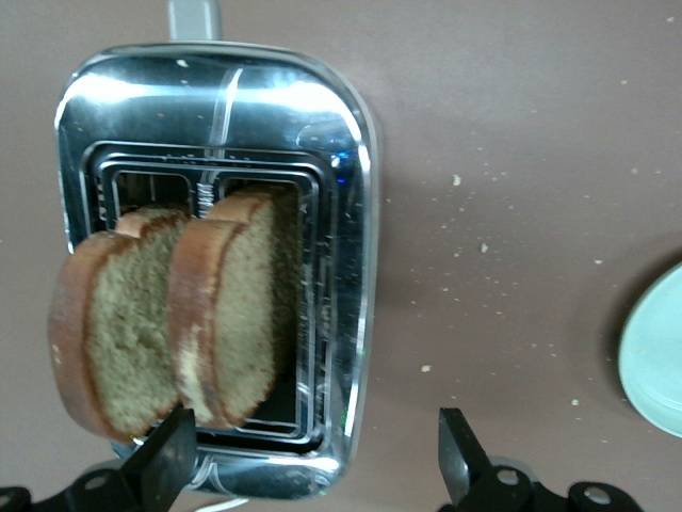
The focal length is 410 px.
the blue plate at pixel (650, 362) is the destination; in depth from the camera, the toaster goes farther
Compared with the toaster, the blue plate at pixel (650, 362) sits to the right in the photo.
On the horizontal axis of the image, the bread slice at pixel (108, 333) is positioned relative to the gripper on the left.
